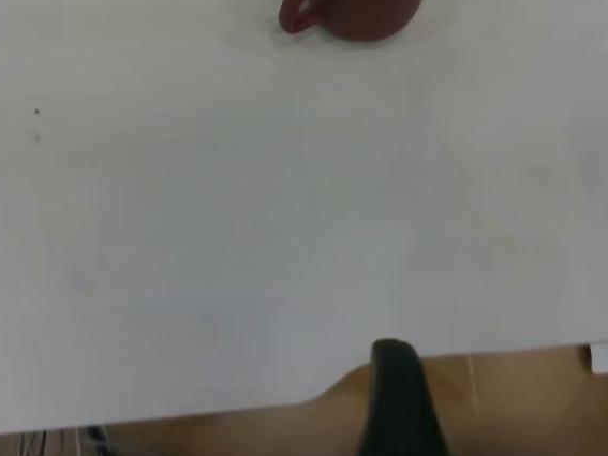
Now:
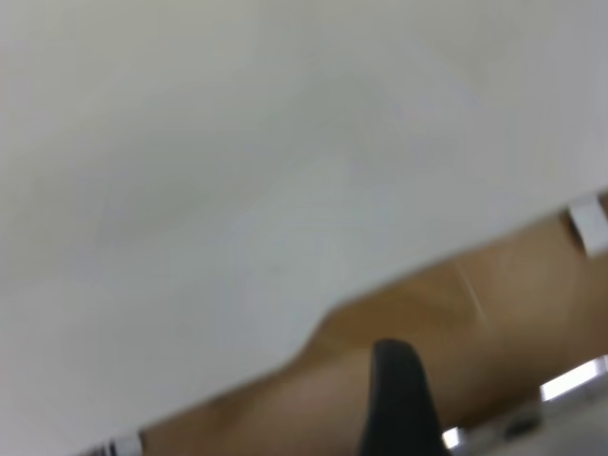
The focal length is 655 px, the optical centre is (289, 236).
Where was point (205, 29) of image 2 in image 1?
[321, 72]
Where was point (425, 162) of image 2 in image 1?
[487, 255]
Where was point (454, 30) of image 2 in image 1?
[549, 141]
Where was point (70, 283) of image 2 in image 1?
[131, 267]
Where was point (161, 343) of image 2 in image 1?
[197, 348]
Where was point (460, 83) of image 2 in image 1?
[541, 192]
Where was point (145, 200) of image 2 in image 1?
[221, 211]
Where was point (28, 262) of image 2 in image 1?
[100, 236]
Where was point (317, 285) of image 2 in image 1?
[354, 339]
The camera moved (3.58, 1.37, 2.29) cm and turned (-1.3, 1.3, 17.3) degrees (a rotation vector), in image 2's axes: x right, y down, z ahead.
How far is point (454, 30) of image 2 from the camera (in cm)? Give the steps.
Match in image 1: (549, 141)
Lens distortion: small
With the camera's turn undone = (549, 141) rotated by (1.3, -1.3, -17.3) degrees = (491, 56)
Disparity in x = 491 - 454 = 37 px
Pixels from centre = 491 - 289 = 202 px
Depth = (focal length × move right - pixels from centre × move ahead) / disparity = (655 × 3.58 - 202 × 2.29) / 37 = (2344.9 - 462.58) / 37 = 1882.32 / 37 = 50.9 cm
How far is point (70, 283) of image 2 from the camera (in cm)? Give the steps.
Match in image 1: (131, 267)
Lens distortion: small
With the camera's turn undone = (131, 267) rotated by (1.3, -1.3, -17.3) degrees = (130, 300)
Disparity in x = 130 - 70 = 60 px
Pixels from centre = 130 - 289 = -159 px
Depth = (focal length × move right - pixels from centre × move ahead) / disparity = (655 × 3.58 - (-159) × 2.29) / 60 = (2344.9 - (-364.11)) / 60 = 2709.01 / 60 = 45.2 cm
